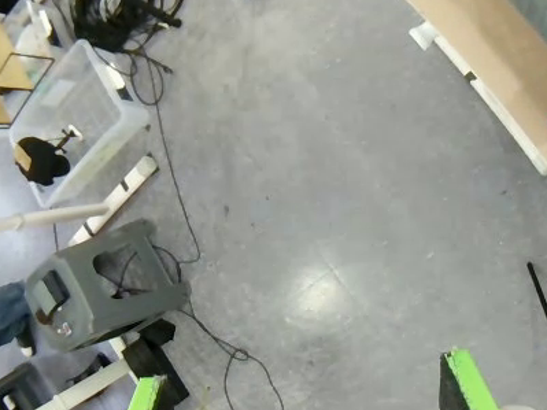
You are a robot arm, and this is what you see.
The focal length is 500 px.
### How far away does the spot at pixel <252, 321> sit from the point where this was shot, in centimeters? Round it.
The range from the camera to the spot at pixel <252, 321> is 158 cm.

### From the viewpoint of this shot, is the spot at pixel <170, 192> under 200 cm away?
Yes

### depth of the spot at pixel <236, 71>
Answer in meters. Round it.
Seen from the camera, the spot at pixel <236, 71> lies at a depth of 1.52 m.

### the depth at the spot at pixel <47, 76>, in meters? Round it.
In camera coordinates, the spot at pixel <47, 76> has a depth of 1.65 m.

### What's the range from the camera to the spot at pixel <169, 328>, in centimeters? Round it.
The estimated depth of the spot at pixel <169, 328> from the camera is 169 cm.

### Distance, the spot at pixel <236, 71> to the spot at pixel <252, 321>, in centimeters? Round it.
Taking depth into account, the spot at pixel <236, 71> and the spot at pixel <252, 321> are 80 cm apart.

